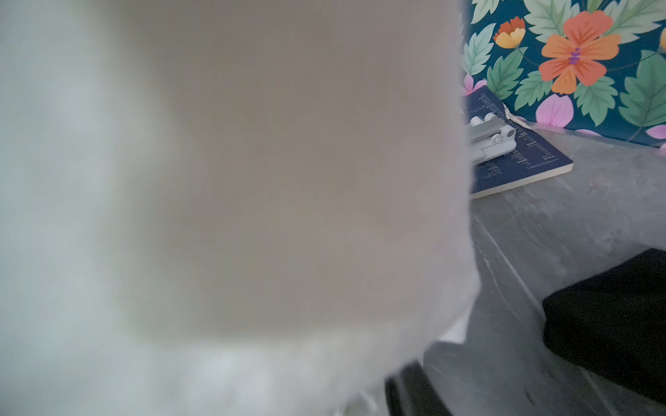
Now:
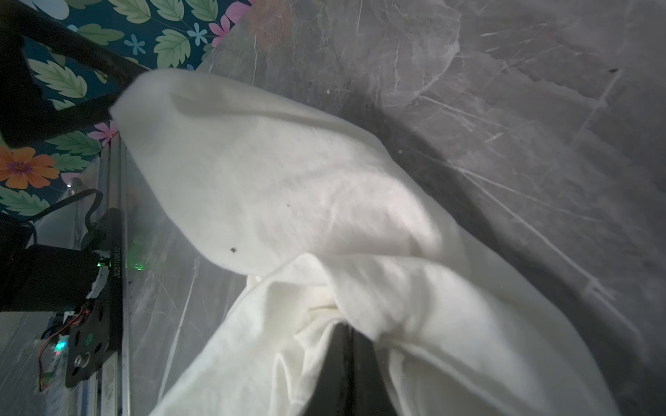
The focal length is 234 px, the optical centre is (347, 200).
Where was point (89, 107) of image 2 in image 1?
moved
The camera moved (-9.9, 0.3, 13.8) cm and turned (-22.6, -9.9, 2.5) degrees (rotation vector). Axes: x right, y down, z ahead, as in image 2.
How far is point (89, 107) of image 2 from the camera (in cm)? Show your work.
In image 1: it moved, so can't triangulate
Estimated depth: about 10.8 cm
